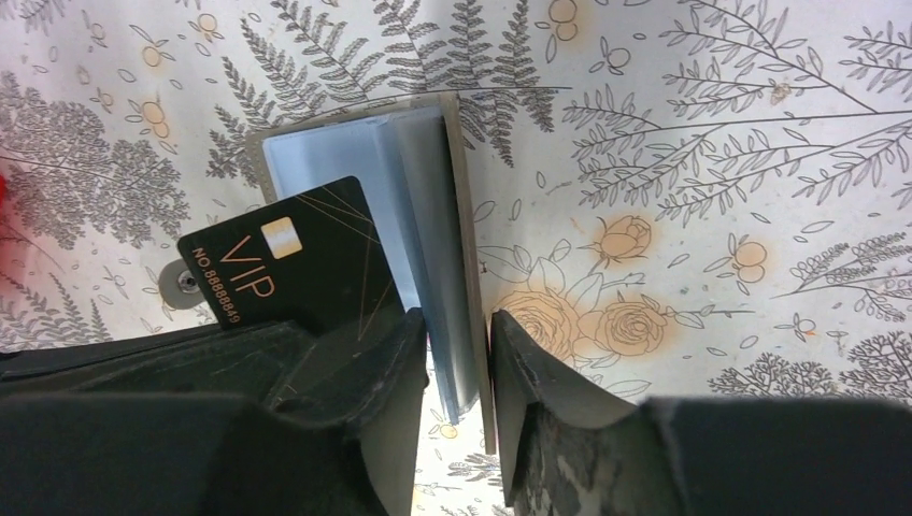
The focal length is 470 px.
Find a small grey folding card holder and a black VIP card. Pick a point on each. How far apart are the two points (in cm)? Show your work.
Small grey folding card holder: pixel (390, 145), depth ≈ 13.0 cm
Black VIP card: pixel (286, 262), depth ≈ 14.0 cm
Difference across the image ≈ 4.6 cm
Depth difference = 14.0 - 13.0 = 1.0 cm
Straight-line distance = sqrt(difference across the image^2 + depth difference^2) = sqrt(4.6^2 + 1.0^2) = 4.7 cm
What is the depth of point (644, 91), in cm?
15.7
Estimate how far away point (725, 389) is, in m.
0.193
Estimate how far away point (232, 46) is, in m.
0.186
